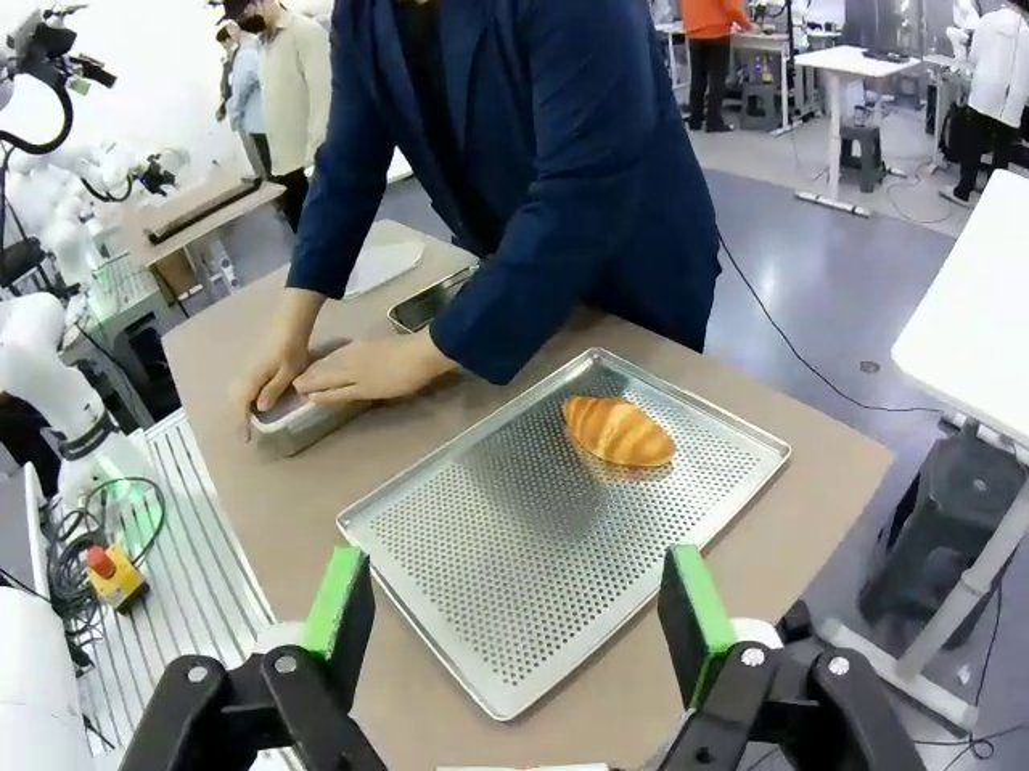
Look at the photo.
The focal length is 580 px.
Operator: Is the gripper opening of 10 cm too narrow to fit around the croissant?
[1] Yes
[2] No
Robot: [2]
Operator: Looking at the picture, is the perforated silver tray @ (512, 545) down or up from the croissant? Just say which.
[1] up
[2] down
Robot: [2]
